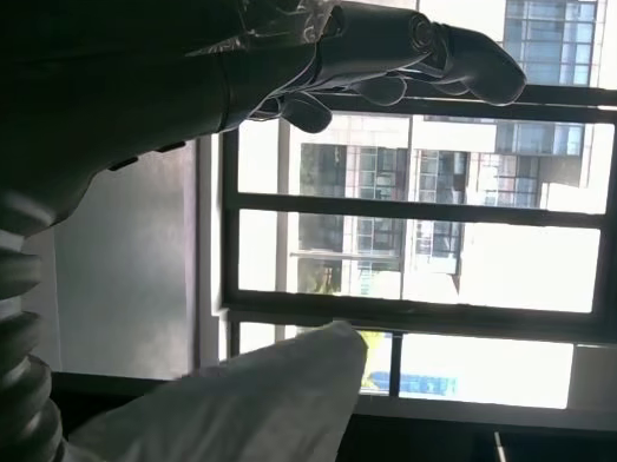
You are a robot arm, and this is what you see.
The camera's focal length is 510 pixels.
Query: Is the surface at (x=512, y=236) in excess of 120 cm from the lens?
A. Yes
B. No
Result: A.
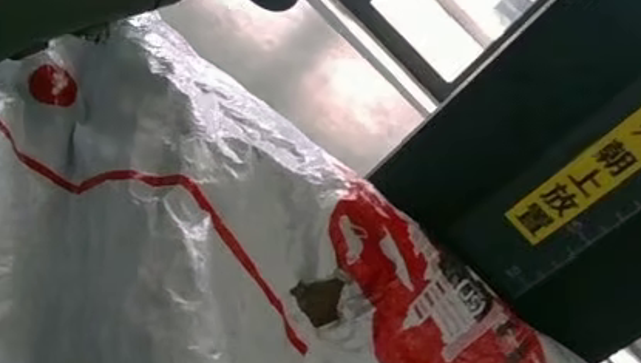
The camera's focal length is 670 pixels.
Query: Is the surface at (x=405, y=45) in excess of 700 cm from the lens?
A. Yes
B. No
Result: B.
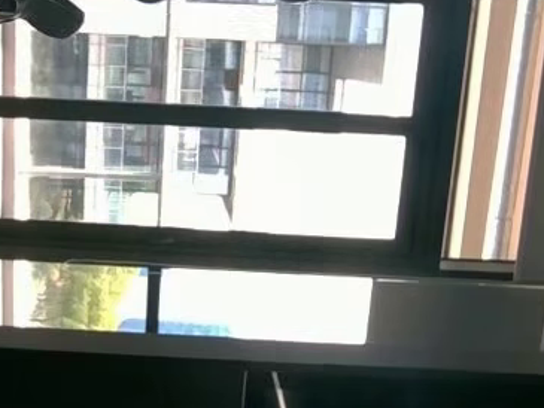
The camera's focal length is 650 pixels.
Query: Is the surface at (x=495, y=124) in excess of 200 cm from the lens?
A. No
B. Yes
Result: B.
